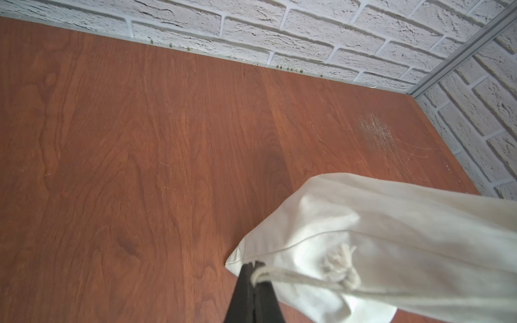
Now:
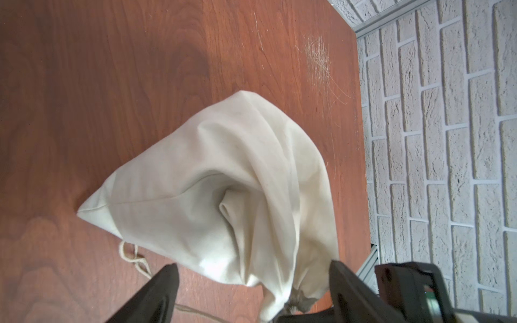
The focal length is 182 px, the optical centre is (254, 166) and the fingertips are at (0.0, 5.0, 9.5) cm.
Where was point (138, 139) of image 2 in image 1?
[251, 218]
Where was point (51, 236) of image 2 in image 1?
[213, 279]
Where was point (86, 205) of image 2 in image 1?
[229, 260]
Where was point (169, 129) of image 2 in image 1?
[267, 208]
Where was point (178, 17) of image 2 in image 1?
[265, 142]
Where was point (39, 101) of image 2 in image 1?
[210, 203]
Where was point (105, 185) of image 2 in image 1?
[239, 246]
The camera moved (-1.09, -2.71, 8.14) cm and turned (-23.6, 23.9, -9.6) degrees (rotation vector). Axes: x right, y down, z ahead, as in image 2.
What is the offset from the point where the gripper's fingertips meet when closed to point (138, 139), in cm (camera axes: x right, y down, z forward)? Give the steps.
In image 1: (251, 218)
Lens distortion: small
Corrected for the turn = (251, 218) rotated by (23.6, -23.9, 9.6) degrees = (167, 134)
Parallax in x = 167 − 138 = 29 px
Pixels from centre = 167 − 254 = -87 px
Depth = (focal length × move right − pixels from centre × move ahead) ÷ parallax = (182 × (-1.09) − (-87) × 8.14) ÷ 29 = (-198.38 − (-708.18)) ÷ 29 = 509.8 ÷ 29 = 17.6 cm
Right of the camera = (x − centre x) × depth ÷ focal length = (138 − 254) × 17.6 ÷ 182 = -11.2 cm
Down from the camera = (y − centre y) × depth ÷ focal length = (139 − 166) × 17.6 ÷ 182 = -2.6 cm
Offset = (right, down, depth) − fingertips = (-11.2, -2.6, 17.6) − (0.0, 5.0, 9.5) = (-11.2, -7.6, 8.1) cm
Between the fingers? no
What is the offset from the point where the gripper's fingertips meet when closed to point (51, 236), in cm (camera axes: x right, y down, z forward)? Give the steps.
In image 1: (213, 279)
Lens distortion: small
Corrected for the turn = (213, 279) rotated by (23.6, -23.9, 9.6) degrees = (119, 190)
Parallax in x = 119 − 51 = 68 px
Pixels from centre = 119 − 254 = -135 px
Depth = (focal length × move right − pixels from centre × move ahead) ÷ parallax = (182 × (-1.09) − (-135) × 8.14) ÷ 68 = (-198.38 − (-1098.9)) ÷ 68 = 900.52 ÷ 68 = 13.2 cm
Right of the camera ≈ -14.8 cm
Down from the camera ≈ 4.8 cm
Offset = (right, down, depth) − fingertips = (-14.8, 4.8, 13.2) − (0.0, 5.0, 9.5) = (-14.8, -0.2, 3.7) cm
Between the fingers? no
